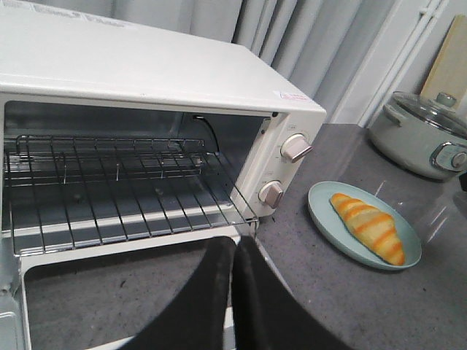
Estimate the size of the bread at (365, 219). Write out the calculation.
Physical size ≈ 14.0 cm
Edge pixels: (335, 194), (404, 252)
Size in pixels = √((404 - 335)² + (252 - 194)²) = 90 px
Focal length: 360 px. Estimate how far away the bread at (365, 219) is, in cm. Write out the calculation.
Distance from the camera = focal length × physical size / size in pixels = 360 × 14.0 / 90 = 56.0 cm
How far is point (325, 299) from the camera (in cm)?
44.4
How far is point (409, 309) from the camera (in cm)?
47.7
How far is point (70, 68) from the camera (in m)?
0.29
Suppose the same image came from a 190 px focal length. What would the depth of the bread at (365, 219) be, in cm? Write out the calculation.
Distance from the camera = focal length × physical size / size in pixels = 190 × 14.0 / 90 = 29.6 cm
